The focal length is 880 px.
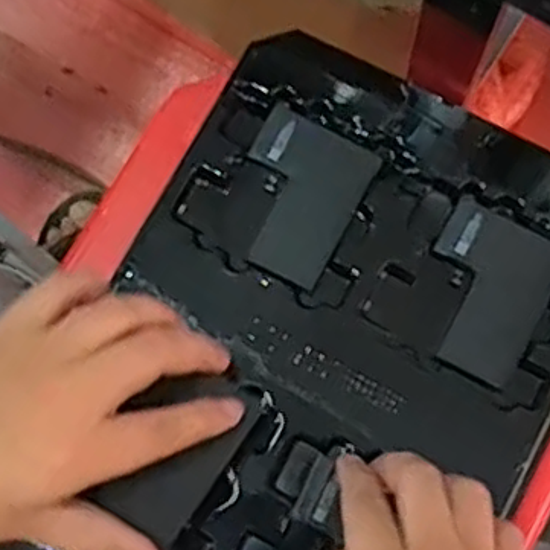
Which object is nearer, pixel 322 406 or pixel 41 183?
pixel 322 406

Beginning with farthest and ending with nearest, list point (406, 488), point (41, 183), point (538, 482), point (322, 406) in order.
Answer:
point (41, 183) > point (538, 482) > point (322, 406) > point (406, 488)

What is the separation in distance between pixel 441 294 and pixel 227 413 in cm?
12.3

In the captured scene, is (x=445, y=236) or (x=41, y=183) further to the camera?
(x=41, y=183)

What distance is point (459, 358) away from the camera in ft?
1.350

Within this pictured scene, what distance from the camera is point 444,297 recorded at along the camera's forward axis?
0.420 m

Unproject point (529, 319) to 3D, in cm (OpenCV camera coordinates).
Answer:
(12.2, 2.1, 41.5)

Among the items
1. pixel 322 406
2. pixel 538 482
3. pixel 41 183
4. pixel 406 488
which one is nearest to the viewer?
pixel 406 488

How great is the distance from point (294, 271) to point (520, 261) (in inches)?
4.28

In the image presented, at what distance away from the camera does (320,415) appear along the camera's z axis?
401mm

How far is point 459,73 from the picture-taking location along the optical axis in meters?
0.491

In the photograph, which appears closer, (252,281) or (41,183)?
(252,281)

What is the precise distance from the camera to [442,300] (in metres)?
0.420

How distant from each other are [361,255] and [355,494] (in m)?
0.123

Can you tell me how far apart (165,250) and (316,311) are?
7.9 centimetres

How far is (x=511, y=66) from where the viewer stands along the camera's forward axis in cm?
92.6

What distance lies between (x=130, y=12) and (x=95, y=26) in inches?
1.88

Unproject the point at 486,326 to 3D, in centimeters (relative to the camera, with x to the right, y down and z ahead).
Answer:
(10.1, 2.5, 41.6)

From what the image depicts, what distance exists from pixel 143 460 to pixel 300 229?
0.148 meters

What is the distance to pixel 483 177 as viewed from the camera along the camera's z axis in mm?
427

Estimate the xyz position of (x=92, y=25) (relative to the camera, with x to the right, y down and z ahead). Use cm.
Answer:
(-22.0, -30.2, 108.8)

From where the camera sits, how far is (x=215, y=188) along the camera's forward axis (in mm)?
439

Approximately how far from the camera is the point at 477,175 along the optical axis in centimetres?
42.7
